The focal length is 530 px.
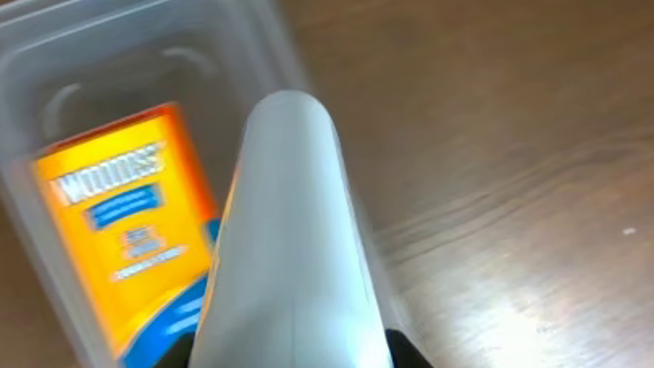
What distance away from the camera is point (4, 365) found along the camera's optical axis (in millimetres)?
283

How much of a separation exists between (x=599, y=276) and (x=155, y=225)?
14.07 inches

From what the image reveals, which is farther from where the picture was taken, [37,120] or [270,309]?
[37,120]

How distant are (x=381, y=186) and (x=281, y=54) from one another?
11.0 centimetres

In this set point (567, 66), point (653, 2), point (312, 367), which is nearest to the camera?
point (312, 367)

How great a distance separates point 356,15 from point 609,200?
0.831 feet

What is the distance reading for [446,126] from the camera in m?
0.376

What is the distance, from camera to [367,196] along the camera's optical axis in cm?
35.6

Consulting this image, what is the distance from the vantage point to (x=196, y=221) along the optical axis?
0.233 m

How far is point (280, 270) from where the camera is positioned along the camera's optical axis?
83mm

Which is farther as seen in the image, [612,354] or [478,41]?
[612,354]

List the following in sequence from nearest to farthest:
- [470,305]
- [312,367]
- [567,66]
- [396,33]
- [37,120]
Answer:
1. [312,367]
2. [37,120]
3. [396,33]
4. [470,305]
5. [567,66]

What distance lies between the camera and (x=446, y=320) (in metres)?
0.379

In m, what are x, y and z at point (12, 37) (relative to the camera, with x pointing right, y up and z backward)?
(-0.133, 0.062, -0.212)

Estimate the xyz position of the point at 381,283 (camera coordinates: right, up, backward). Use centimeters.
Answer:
(3.7, -6.7, -36.1)

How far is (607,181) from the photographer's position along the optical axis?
0.428m

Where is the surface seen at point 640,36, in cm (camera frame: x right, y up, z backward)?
(25.4, 12.0, -43.6)

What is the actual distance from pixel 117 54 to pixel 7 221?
114 millimetres

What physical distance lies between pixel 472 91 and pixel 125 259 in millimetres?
269

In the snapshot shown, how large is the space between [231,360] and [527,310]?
0.376 metres

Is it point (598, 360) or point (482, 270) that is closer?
point (482, 270)

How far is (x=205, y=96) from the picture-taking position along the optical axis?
317 millimetres

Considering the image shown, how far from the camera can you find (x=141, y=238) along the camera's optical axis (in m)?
0.224
